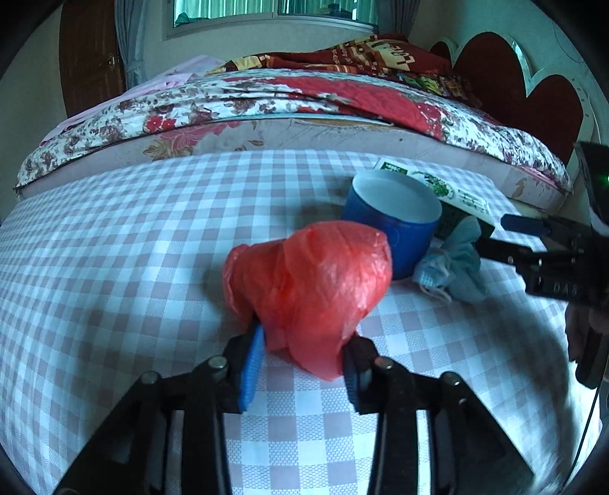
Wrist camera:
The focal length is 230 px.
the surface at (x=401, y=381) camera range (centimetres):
6.7
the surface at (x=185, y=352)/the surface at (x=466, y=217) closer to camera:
surface at (x=185, y=352)
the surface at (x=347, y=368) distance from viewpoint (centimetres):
9.1
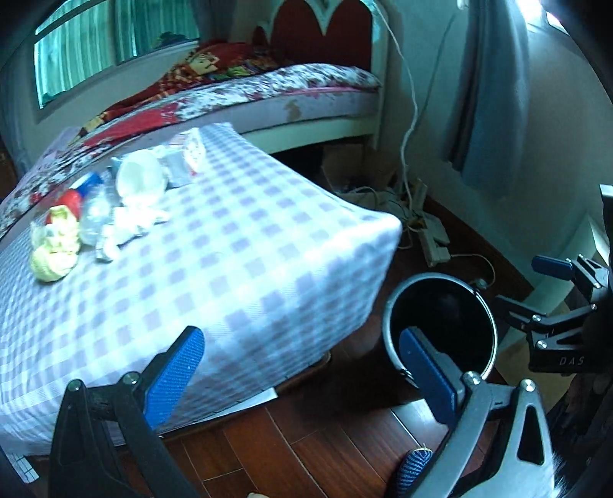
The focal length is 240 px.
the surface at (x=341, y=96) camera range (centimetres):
69.5
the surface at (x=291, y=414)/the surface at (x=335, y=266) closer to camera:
surface at (x=335, y=266)
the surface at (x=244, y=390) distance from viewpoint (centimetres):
27.4
